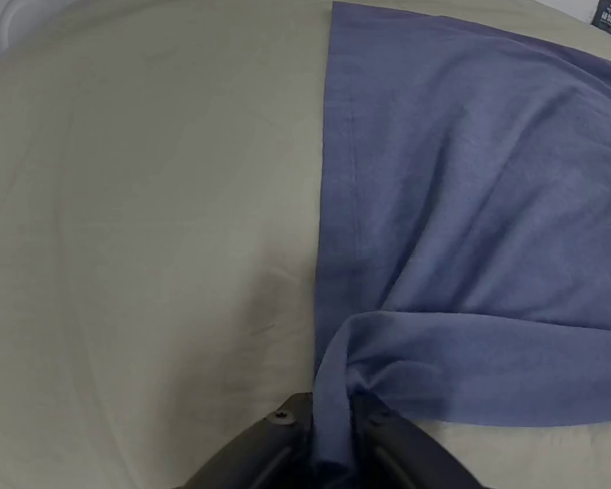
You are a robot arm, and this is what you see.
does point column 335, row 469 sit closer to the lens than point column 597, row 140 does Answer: Yes.
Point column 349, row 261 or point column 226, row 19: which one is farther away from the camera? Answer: Point column 226, row 19.
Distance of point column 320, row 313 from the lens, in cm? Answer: 14.4 centimetres.
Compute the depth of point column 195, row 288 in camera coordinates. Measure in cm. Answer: 15.2 centimetres.
